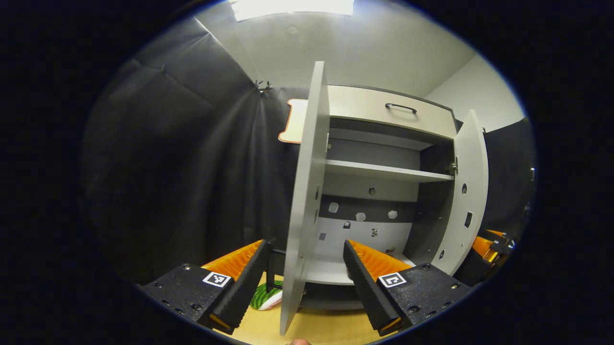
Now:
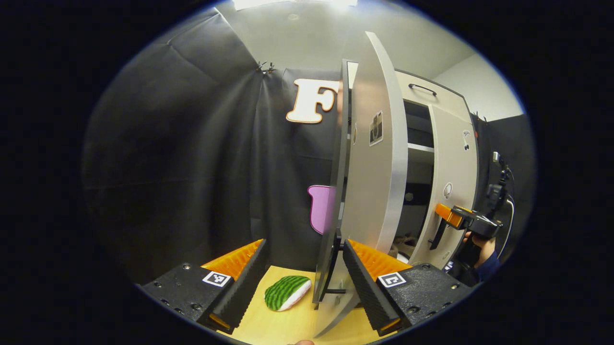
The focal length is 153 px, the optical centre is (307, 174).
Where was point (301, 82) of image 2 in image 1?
[293, 102]
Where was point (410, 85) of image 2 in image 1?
[387, 105]
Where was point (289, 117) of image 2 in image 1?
[280, 137]
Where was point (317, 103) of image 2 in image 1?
hidden
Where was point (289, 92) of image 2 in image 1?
[283, 112]
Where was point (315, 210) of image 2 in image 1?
hidden
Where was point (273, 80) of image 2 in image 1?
[269, 99]
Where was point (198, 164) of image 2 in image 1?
[197, 178]
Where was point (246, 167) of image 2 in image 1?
[241, 181]
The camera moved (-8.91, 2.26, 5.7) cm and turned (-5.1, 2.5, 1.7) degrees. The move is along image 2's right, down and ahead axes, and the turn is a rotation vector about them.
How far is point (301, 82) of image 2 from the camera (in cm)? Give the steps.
In image 1: (293, 102)
Lens distortion: too large to triangulate
Estimated depth ≈ 70.0 cm
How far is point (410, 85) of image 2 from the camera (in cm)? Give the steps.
In image 1: (387, 105)
Lens distortion: too large to triangulate
Estimated depth ≈ 32.4 cm
